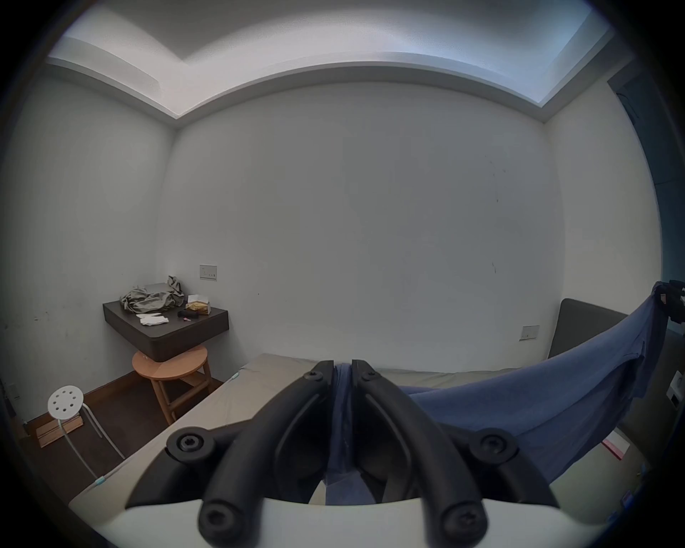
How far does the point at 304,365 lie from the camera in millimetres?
1083

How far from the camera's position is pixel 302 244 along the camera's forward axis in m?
1.093

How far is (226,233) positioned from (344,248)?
790 mm

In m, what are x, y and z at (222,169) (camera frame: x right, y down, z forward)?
(-0.842, -0.739, 1.140)

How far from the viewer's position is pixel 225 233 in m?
1.168

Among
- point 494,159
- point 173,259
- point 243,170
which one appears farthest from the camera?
point 173,259

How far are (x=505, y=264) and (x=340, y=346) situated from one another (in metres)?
1.069

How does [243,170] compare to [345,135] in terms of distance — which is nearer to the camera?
[345,135]

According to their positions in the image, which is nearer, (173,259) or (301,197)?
(301,197)

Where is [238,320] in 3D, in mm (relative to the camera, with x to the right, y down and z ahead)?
(-688, 299, 1203)

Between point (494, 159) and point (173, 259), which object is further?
point (173, 259)

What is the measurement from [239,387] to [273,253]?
74.9 cm

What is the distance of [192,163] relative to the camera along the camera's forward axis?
1.181m

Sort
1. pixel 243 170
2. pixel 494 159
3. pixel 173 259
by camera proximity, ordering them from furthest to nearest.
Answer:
pixel 173 259 > pixel 243 170 > pixel 494 159

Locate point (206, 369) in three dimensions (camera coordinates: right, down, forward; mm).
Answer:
(-778, 542, 910)

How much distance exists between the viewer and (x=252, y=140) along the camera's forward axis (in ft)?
3.588

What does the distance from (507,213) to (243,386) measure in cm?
170.4

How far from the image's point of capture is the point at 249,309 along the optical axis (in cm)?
118.0

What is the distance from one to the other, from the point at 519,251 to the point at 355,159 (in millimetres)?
1110

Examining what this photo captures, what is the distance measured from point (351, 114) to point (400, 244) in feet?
2.826

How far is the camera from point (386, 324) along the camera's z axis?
1.054 m

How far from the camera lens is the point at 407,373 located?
1.018 m

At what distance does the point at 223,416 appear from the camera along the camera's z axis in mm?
591
